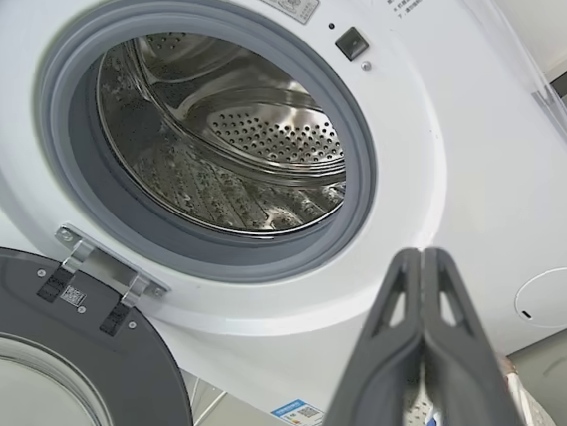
the surface at <456, 92> depth from viewpoint (millimeters): 421
the surface at <471, 106> z-depth (millimeters): 426
the surface at <408, 188> camera range (millimeters): 516
depth reading for the surface at <40, 218> (millimeters): 653
the surface at <415, 106> distance from lens (millimeters): 457
the surface at <191, 115> range from camera (millimeters): 974
the surface at <376, 101> depth (millimeters): 467
spatial distance the surface at <415, 106> to the surface at <456, 92> (millimeters): 47
